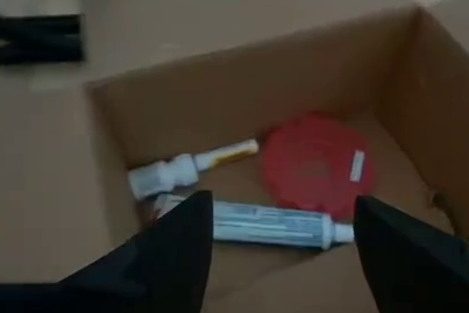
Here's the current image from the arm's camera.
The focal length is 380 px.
For someone facing the camera, would it be right to tell them the small white bottle @ (155, 179) is on their right compared to the white tube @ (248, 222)? yes
If the white tube is nudged a bit to the left in the camera view, does the horizontal gap between it and the small white bottle @ (155, 179) shrink? yes
With sorted(objs, key=lambda o: o.x), would the red round disc appear after or before a detection at the image's centre column? after
